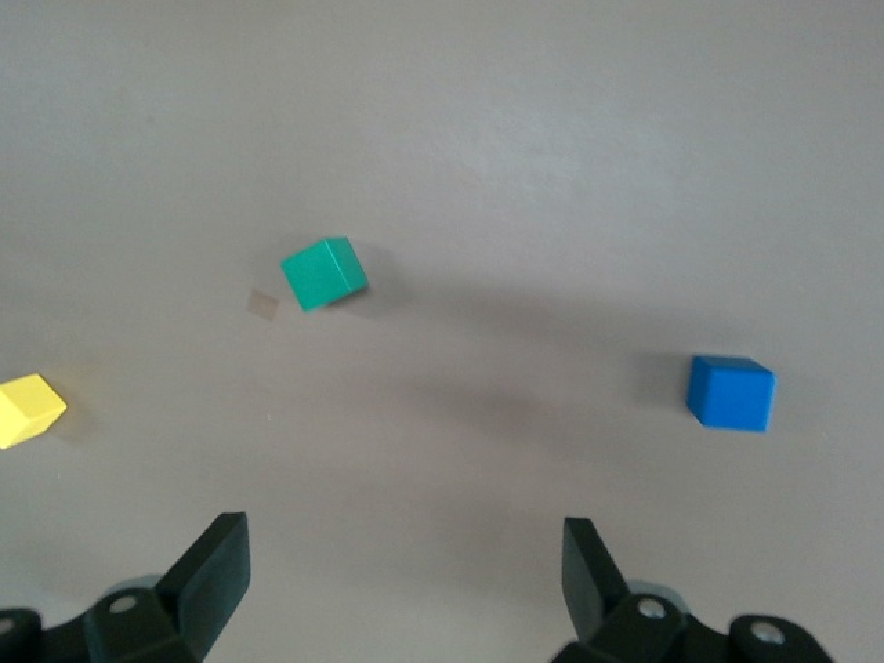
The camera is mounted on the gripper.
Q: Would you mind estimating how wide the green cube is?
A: 63 millimeters.
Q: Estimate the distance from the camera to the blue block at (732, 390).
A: 419 millimeters.
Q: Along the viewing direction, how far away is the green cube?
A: 452 millimeters.
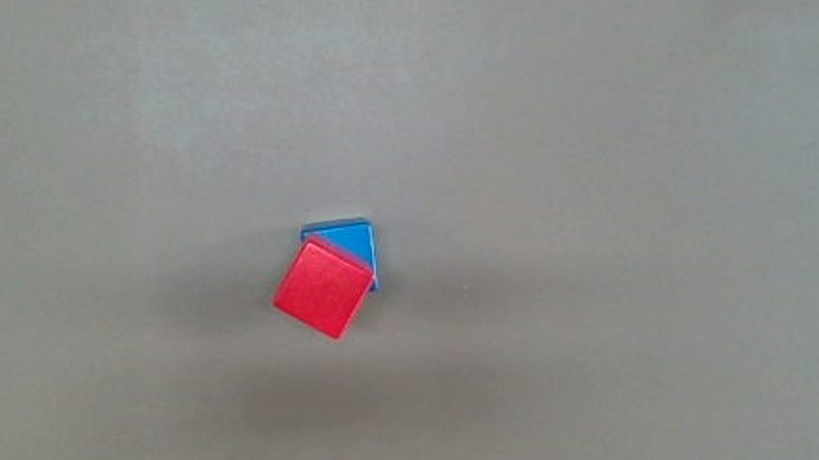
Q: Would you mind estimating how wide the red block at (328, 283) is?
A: 51 millimeters.
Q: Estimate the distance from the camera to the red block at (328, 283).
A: 464 millimeters.
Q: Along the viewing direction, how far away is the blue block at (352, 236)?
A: 506 millimeters.
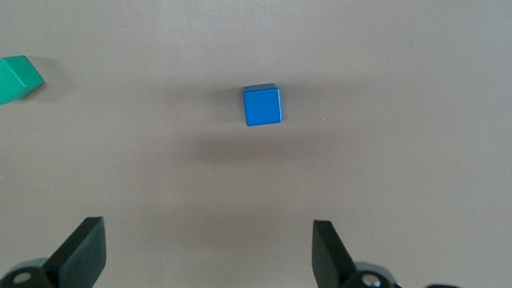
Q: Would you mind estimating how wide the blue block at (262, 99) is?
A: 49 millimeters.
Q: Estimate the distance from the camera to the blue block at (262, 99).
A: 484 millimeters.
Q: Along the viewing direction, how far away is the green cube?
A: 479 millimeters.
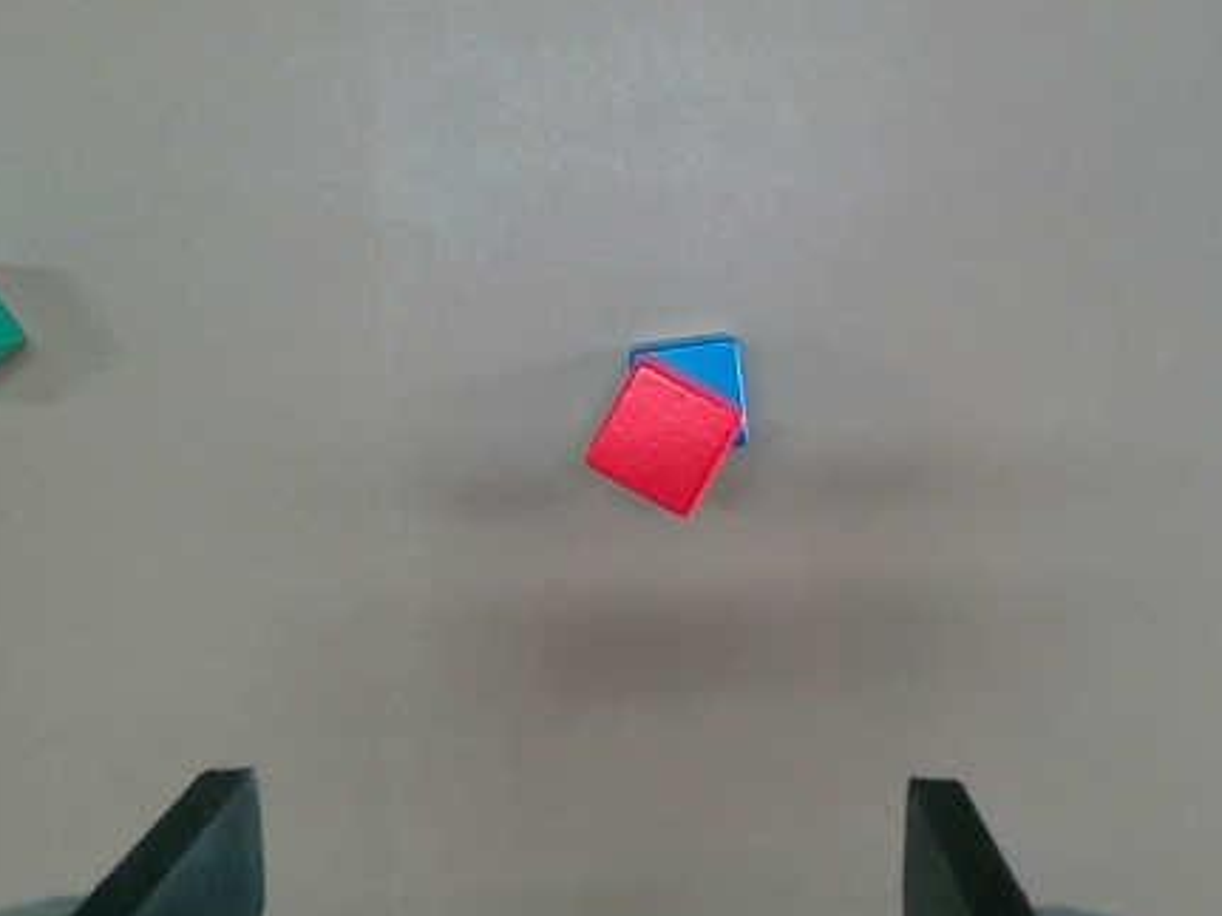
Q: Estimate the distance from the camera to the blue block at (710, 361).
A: 495 millimeters.
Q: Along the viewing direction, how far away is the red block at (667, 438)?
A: 453 millimeters.
